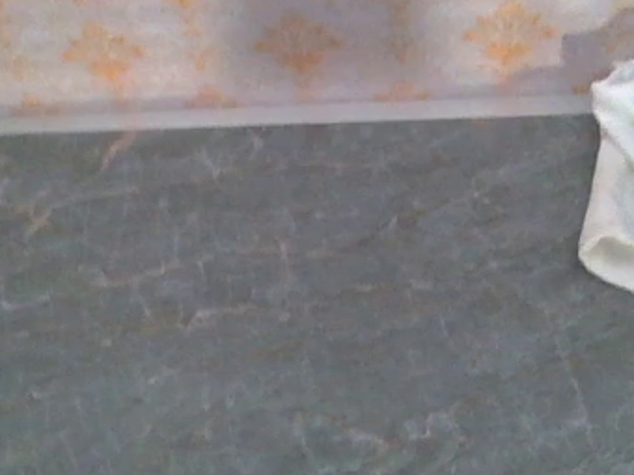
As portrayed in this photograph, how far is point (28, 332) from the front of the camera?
1.383ft

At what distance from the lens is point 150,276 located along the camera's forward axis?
0.436 m

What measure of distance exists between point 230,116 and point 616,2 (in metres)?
0.270

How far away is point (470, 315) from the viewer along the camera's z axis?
396mm

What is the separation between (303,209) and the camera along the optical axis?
1.487ft

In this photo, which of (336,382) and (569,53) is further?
(569,53)

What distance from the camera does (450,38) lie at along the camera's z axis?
0.483m

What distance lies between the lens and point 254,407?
1.244ft

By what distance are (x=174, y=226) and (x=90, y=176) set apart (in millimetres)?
81

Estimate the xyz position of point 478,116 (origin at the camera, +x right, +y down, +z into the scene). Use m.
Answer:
(0.109, -0.082, 0.487)

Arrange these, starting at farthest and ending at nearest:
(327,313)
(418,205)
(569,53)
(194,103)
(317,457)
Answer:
(194,103) > (569,53) > (418,205) > (327,313) > (317,457)

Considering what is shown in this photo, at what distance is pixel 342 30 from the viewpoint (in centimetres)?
48.5

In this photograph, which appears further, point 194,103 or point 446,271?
point 194,103

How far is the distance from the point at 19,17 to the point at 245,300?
26.1 centimetres

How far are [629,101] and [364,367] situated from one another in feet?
0.732

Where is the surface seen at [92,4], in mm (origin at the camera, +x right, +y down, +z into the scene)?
(-152, -158, 479)

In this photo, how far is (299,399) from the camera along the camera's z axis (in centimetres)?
37.9

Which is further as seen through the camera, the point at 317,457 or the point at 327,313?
the point at 327,313

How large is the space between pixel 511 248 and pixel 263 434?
17.2 cm

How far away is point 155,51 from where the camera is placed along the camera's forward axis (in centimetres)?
50.8

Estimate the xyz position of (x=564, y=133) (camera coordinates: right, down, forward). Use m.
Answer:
(0.160, -0.068, 0.467)

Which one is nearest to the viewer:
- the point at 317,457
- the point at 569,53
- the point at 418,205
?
the point at 317,457

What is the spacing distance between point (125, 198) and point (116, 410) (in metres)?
0.147
